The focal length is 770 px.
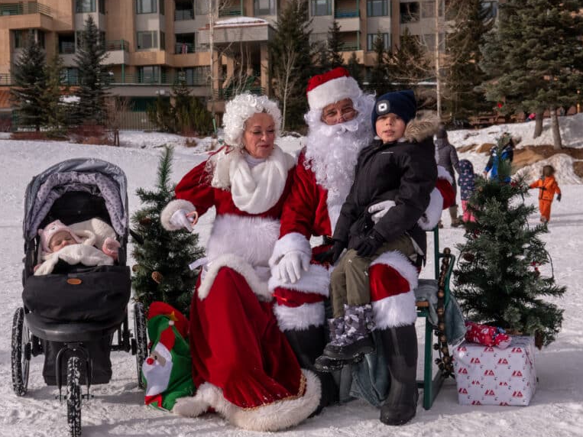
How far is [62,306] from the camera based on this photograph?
4.20 meters

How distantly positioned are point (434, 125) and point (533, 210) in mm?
1029

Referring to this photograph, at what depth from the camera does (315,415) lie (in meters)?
4.58

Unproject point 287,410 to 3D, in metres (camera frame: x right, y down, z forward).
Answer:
(-0.02, 1.08, 4.29)

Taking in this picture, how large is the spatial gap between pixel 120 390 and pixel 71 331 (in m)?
1.11

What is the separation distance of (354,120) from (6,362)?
3194 millimetres

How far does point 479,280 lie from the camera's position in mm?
5046

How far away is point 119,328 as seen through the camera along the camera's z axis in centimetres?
491

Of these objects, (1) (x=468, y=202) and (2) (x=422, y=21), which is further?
(2) (x=422, y=21)

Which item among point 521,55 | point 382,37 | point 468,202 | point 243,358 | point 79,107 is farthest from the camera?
point 382,37

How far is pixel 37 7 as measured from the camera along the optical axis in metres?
54.0

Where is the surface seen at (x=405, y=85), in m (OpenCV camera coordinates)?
(6.81, -7.97, 46.58)

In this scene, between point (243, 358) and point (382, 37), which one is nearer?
point (243, 358)

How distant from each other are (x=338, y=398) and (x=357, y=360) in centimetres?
55

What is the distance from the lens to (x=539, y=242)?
500 cm

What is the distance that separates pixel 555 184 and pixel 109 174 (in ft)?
36.3

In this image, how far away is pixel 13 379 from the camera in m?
4.82

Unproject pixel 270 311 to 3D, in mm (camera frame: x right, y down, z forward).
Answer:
(-127, 571, 4707)

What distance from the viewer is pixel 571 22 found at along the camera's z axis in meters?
30.1

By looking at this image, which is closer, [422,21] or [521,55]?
[521,55]

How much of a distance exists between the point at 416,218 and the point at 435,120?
60cm

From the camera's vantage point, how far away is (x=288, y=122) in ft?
135

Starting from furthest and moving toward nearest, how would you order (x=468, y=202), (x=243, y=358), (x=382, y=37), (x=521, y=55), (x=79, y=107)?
(x=382, y=37), (x=79, y=107), (x=521, y=55), (x=468, y=202), (x=243, y=358)
